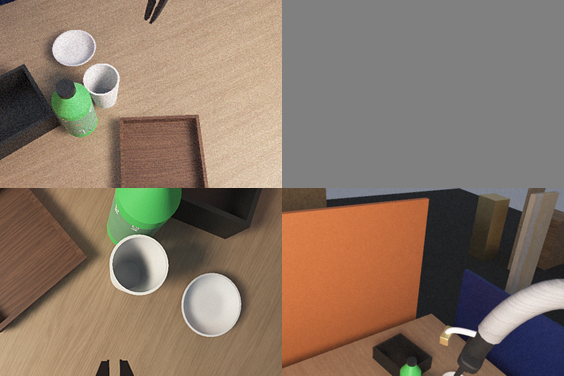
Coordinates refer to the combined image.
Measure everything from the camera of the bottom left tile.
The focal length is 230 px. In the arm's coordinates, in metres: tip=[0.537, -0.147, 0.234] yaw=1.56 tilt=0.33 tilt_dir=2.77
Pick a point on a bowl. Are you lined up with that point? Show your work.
Bowl: pixel (211, 304)
Where the gripper would land: (96, 329)
Error right in the image ≈ 0.176 m
Error up in the image ≈ 0.034 m
Image right, in the arm's axes = (cos(yaw), sin(yaw)) = (cos(1.56), sin(1.56)) = (0.011, 1.000)
Image up, in the arm's axes = (-sin(yaw), cos(yaw)) = (-1.000, 0.011)
Move = error right × image right + error up × image up = 0.176 × (0.011, 1.000) + 0.034 × (-1.000, 0.011) = (-0.032, 0.176) m
Goal = tip + move = (0.537, -0.147) + (-0.032, 0.176) = (0.505, 0.029) m
Distance to move = √((-0.032)² + 0.176²) = 0.179 m
Lined up (within 0.02 m)? 0.179 ≥ 0.02, so no
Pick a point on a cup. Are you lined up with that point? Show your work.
Cup: pixel (138, 264)
Where the gripper would land: (96, 329)
Error right in the image ≈ 0.060 m
Error up in the image ≈ 0.093 m
Image right, in the arm's axes = (cos(yaw), sin(yaw)) = (cos(1.56), sin(1.56)) = (0.011, 1.000)
Image up, in the arm's axes = (-sin(yaw), cos(yaw)) = (-1.000, 0.011)
Move = error right × image right + error up × image up = 0.060 × (0.011, 1.000) + 0.093 × (-1.000, 0.011) = (-0.092, 0.061) m
Goal = tip + move = (0.537, -0.147) + (-0.092, 0.061) = (0.445, -0.086) m
Distance to move = √((-0.092)² + 0.061²) = 0.110 m
Lined up (within 0.02 m)? 0.110 ≥ 0.02, so no
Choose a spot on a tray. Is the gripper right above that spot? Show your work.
Tray: pixel (0, 253)
Where the gripper would land: (96, 329)
Error right in the image ≈ -0.129 m
Error up in the image ≈ 0.108 m
Image right, in the arm's axes = (cos(yaw), sin(yaw)) = (cos(1.56), sin(1.56)) = (0.011, 1.000)
Image up, in the arm's axes = (-sin(yaw), cos(yaw)) = (-1.000, 0.011)
Move = error right × image right + error up × image up = -0.129 × (0.011, 1.000) + 0.108 × (-1.000, 0.011) = (-0.109, -0.128) m
Goal = tip + move = (0.537, -0.147) + (-0.109, -0.128) = (0.428, -0.275) m
Distance to move = √((-0.109)² + (-0.128)²) = 0.168 m
Lined up (within 0.02 m)? 0.168 ≥ 0.02, so no
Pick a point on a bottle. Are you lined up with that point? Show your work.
Bottle: pixel (141, 210)
Where the gripper would land: (96, 329)
Error right in the image ≈ 0.039 m
Error up in the image ≈ 0.124 m
Image right, in the arm's axes = (cos(yaw), sin(yaw)) = (cos(1.56), sin(1.56)) = (0.011, 1.000)
Image up, in the arm's axes = (-sin(yaw), cos(yaw)) = (-1.000, 0.011)
Move = error right × image right + error up × image up = 0.039 × (0.011, 1.000) + 0.124 × (-1.000, 0.011) = (-0.124, 0.040) m
Goal = tip + move = (0.537, -0.147) + (-0.124, 0.040) = (0.413, -0.107) m
Distance to move = √((-0.124)² + 0.040²) = 0.130 m
Lined up (within 0.02 m)? 0.130 ≥ 0.02, so no
